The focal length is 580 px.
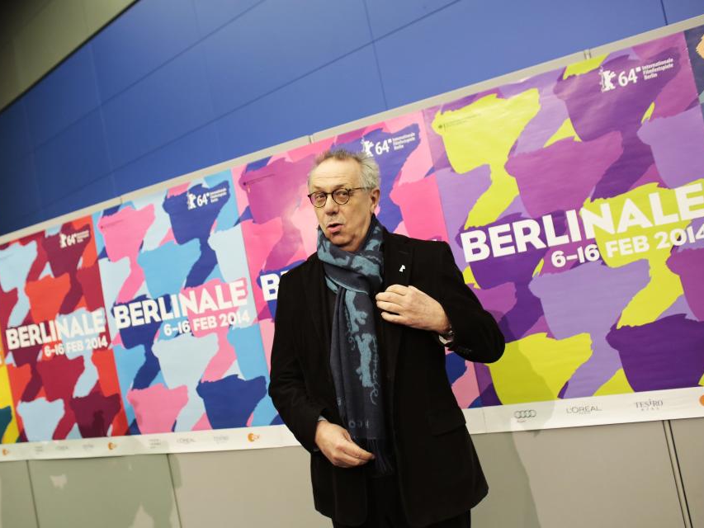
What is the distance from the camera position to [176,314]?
281 centimetres

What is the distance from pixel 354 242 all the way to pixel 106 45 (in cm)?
532

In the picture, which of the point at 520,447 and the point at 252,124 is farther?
the point at 252,124

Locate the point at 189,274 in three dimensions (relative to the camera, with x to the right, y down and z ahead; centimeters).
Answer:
(-77, 5, 276)

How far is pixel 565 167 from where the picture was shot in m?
2.06

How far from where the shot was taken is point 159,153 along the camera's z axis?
5489 mm

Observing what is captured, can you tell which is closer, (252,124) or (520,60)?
(520,60)

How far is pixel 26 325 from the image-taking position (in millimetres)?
3275

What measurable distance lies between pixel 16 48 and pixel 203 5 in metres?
3.25

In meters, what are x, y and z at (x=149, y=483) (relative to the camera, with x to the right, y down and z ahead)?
(-1.01, 1.10, 2.91)

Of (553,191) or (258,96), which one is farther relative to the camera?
(258,96)

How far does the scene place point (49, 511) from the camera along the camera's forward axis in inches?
126

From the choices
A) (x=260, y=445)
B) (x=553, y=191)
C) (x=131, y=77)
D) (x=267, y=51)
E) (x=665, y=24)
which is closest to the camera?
(x=553, y=191)

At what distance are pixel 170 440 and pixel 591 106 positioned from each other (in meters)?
2.37

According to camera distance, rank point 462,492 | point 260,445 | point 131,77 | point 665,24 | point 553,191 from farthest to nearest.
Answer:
point 131,77 → point 665,24 → point 260,445 → point 553,191 → point 462,492

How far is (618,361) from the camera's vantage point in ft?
6.62

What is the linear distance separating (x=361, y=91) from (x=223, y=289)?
7.05 feet

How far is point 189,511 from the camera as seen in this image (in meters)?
2.82

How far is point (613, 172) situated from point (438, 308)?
1.01 m

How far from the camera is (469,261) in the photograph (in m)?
2.21

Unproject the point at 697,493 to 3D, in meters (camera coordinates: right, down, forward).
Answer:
(1.13, 0.75, 1.92)

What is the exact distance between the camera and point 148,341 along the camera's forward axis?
114 inches

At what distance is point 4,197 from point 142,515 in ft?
19.8
